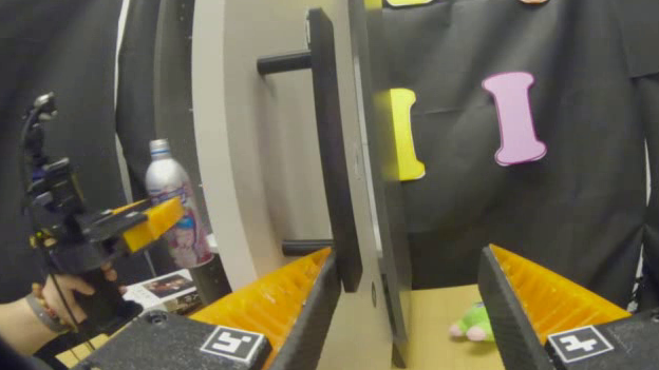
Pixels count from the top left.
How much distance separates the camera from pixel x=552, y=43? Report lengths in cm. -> About 71.1cm from the camera.
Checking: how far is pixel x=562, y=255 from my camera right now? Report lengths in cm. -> That's 83.7cm.
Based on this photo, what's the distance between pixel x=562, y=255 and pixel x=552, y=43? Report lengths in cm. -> Around 73.0cm, point to point.
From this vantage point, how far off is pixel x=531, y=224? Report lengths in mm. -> 848mm, roughly.
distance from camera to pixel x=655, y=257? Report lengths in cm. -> 67.0cm.
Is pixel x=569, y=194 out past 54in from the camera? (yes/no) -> no
